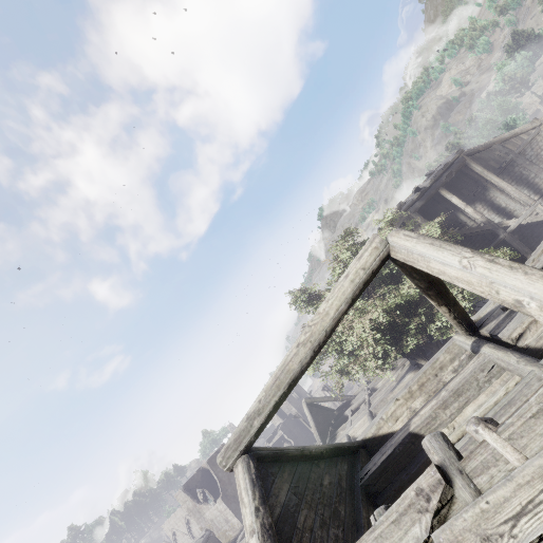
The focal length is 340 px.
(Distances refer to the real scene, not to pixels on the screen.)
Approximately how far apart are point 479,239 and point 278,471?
2283 cm

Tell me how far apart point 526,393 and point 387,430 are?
5.41 metres

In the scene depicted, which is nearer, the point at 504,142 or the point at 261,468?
the point at 261,468

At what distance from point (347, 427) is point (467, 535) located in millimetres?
24223

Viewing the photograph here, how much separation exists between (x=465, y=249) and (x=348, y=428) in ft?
76.5

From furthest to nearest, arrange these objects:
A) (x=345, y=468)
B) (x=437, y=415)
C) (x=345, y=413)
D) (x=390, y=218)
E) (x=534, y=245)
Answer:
(x=345, y=413), (x=534, y=245), (x=390, y=218), (x=345, y=468), (x=437, y=415)

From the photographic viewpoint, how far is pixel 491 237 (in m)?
23.0

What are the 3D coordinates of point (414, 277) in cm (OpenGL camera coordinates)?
(258, -12, -609)

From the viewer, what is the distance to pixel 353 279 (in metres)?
5.50

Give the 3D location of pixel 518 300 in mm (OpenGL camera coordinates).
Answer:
(2372, -285, -3257)

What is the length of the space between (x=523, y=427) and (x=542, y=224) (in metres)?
25.0

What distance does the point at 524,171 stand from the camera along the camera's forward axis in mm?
22741

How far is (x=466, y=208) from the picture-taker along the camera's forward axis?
71.1ft

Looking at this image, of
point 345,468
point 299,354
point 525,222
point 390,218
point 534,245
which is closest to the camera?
point 299,354

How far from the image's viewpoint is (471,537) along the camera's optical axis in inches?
101

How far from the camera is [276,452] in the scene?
669cm

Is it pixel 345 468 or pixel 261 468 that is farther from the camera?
pixel 345 468

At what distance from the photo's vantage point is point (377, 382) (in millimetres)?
28921

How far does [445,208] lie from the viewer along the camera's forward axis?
24042 mm

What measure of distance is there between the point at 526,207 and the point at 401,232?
22850 mm

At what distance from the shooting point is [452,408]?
7.04 m

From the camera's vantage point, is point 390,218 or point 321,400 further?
point 321,400

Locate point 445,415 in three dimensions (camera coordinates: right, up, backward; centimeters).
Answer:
(368, -306, -706)
